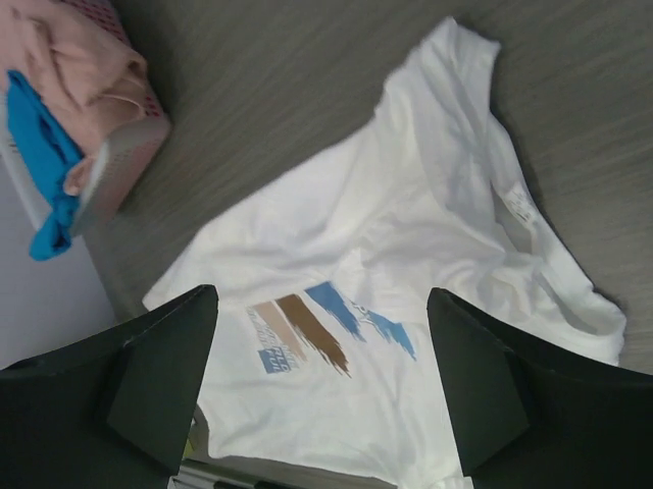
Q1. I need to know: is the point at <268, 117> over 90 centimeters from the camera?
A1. no

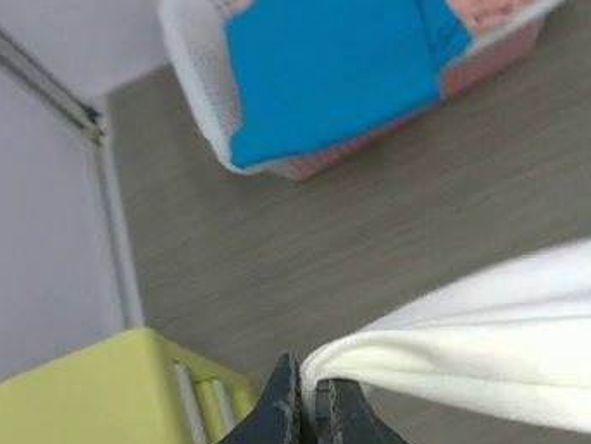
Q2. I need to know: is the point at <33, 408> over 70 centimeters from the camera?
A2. no

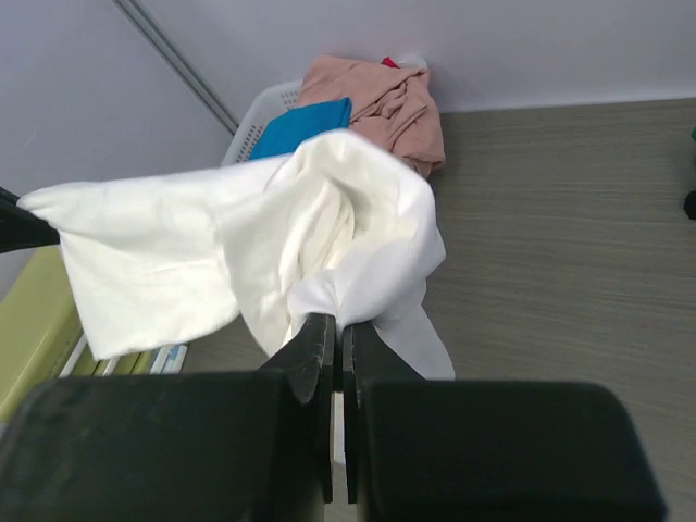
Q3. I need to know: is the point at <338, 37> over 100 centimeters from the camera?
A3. no

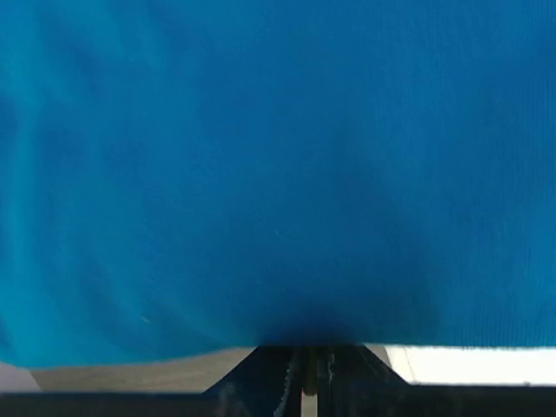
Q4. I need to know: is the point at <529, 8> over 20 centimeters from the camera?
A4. no

